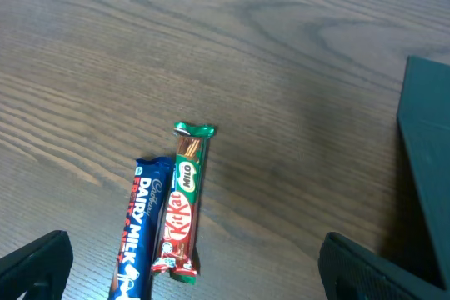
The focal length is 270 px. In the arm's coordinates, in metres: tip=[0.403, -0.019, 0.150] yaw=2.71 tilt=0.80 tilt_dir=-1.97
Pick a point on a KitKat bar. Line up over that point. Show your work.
KitKat bar: pixel (177, 245)
Going straight down, the gripper lands at: (196, 245)
Gap right in the picture ~ -0.017 m
Gap up in the picture ~ 0.000 m
Picture right, in the arm's axes = (cos(yaw), sin(yaw)) = (cos(2.71), sin(2.71)) = (-0.908, 0.418)
Picture up, in the arm's axes = (-sin(yaw), cos(yaw)) = (-0.418, -0.908)
Move = gap right * picture right + gap up * picture up = -0.017 * (-0.908, 0.418) + 0.000 * (-0.418, -0.908) = (0.015, -0.007) m
Goal = tip + move = (0.403, -0.019) + (0.015, -0.007) = (0.418, -0.026) m
Length of the move = sqrt(0.015**2 + (-0.007)**2) = 0.017 m
Lined up before moving (within 0.02 m)? 0.017 < 0.02, so yes
